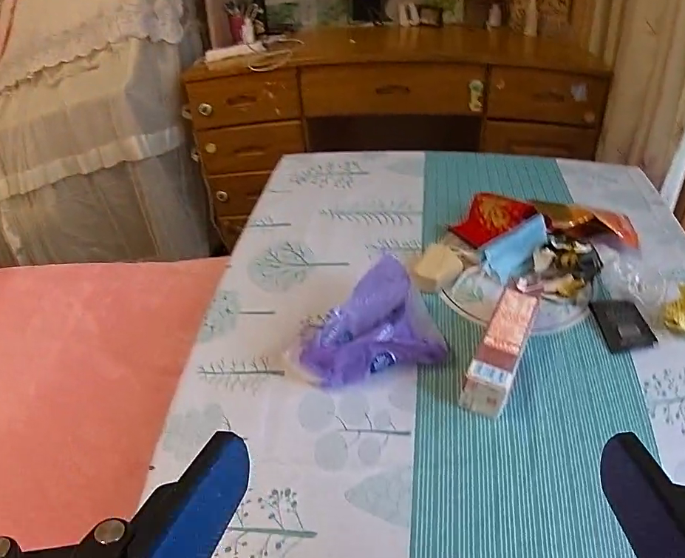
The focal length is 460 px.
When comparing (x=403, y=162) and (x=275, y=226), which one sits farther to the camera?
(x=403, y=162)

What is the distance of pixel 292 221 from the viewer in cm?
63.2

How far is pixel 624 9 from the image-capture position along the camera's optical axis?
78.9cm

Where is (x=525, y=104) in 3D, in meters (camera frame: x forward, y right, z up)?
(1.073, 0.464, 0.471)

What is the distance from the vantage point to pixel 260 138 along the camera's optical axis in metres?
1.250

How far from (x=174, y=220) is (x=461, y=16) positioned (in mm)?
1175

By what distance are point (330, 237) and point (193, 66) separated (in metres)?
0.934

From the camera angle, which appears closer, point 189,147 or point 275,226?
point 275,226

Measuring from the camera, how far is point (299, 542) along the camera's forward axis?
0.314 meters

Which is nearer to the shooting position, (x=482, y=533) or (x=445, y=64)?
(x=482, y=533)

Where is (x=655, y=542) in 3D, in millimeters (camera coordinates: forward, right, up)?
(65, 62, -54)

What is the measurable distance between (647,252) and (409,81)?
0.783m

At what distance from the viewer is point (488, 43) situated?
3.755 ft

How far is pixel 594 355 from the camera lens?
0.407 m

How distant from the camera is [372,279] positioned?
419 mm

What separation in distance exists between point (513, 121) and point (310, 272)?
853 mm

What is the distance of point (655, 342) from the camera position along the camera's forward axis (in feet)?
1.296

